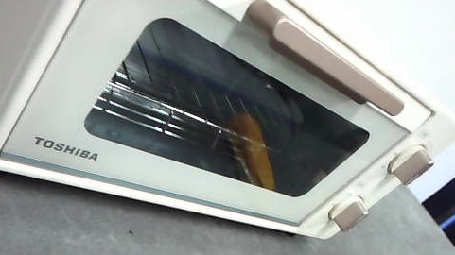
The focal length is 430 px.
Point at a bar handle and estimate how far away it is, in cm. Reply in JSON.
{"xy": [291, 41], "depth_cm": 22.1}
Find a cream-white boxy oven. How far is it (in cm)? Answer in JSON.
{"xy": [182, 87], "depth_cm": 25.9}
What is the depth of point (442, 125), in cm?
37.1
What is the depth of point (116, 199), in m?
0.350
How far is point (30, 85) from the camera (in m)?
0.228
